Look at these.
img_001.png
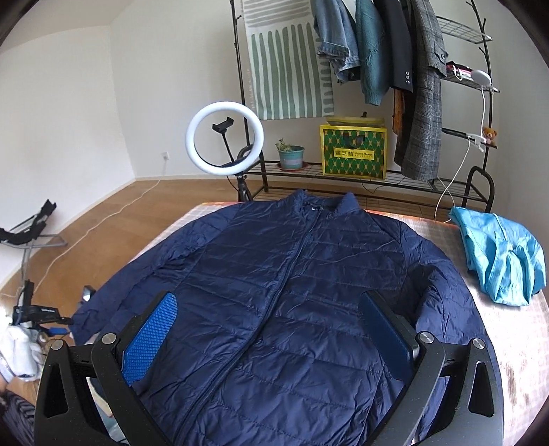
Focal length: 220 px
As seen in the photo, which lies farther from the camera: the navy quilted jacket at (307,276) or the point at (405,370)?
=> the navy quilted jacket at (307,276)
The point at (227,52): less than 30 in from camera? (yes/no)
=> no
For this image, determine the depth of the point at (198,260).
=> approximately 18.3 in
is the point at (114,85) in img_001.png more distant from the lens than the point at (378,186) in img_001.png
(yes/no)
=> yes
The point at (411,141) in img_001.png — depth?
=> approximately 28.8 in
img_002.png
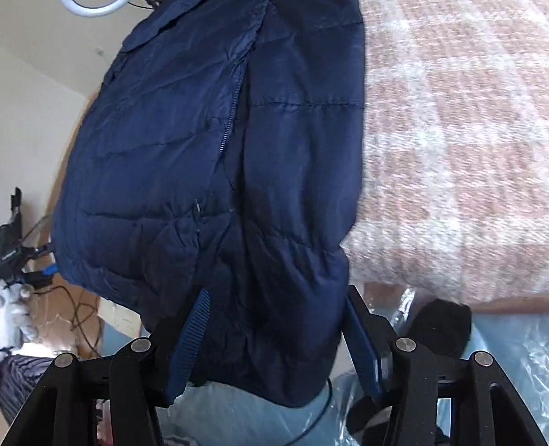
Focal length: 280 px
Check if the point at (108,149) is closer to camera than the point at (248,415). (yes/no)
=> yes
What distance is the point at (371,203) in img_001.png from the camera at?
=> approximately 48.2 in
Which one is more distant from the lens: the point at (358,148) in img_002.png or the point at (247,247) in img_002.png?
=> the point at (247,247) in img_002.png
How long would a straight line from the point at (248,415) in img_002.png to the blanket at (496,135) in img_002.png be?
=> approximately 21.0 in
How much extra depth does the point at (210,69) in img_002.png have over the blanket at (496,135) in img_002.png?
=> approximately 3.0 in
